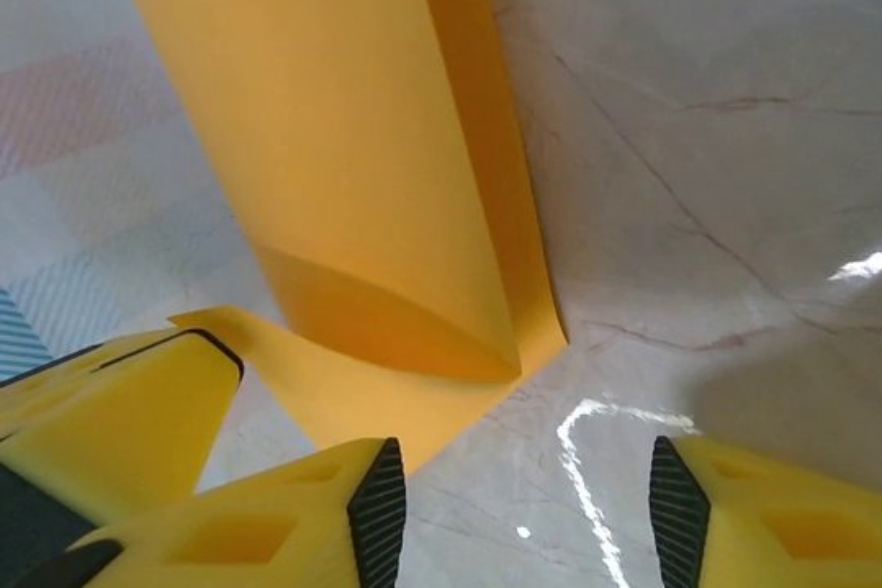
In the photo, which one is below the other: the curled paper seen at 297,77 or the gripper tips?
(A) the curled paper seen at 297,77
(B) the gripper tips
(B) the gripper tips
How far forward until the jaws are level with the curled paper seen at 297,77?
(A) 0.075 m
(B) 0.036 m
(B) 0.036 m
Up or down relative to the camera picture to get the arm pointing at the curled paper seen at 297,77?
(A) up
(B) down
(A) up
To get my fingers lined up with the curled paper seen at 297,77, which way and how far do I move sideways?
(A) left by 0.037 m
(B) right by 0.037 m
(A) left by 0.037 m
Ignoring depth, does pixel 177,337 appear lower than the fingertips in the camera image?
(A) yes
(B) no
(B) no
